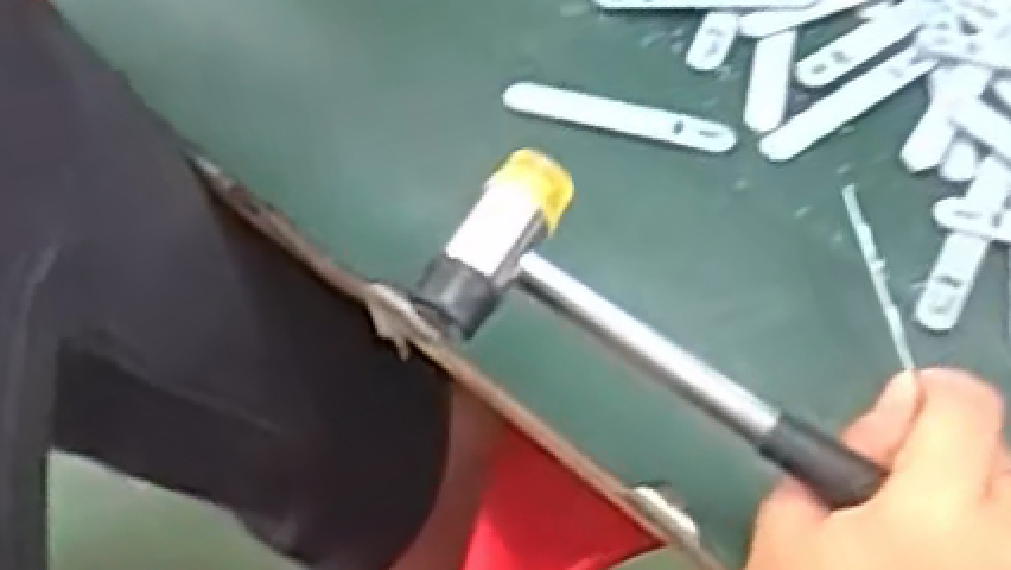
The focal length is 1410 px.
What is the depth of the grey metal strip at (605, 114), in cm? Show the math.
Edges: (503, 94), (737, 143)
Physical size ~ 9.9 cm
Size in the image = sqrt((737 - 503)**2 + (143 - 94)**2) = 239 px
Depth = focal length * physical size / size in the image = 1410 * 9.9 / 239 = 58.4 cm
